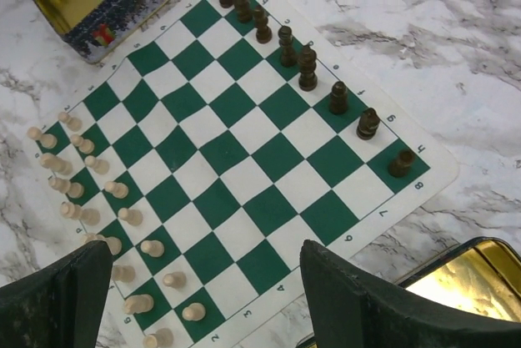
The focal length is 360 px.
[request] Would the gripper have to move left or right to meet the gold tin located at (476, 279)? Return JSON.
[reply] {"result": "right"}
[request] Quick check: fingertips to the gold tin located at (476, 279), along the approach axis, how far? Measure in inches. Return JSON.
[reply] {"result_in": 2}
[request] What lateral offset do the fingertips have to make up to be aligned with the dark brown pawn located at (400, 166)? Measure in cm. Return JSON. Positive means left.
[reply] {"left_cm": -15}
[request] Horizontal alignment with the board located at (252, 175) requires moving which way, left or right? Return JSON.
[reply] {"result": "right"}
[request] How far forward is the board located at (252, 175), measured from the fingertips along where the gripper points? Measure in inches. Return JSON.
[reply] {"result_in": 6}
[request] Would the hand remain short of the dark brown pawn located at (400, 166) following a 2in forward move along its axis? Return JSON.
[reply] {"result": true}
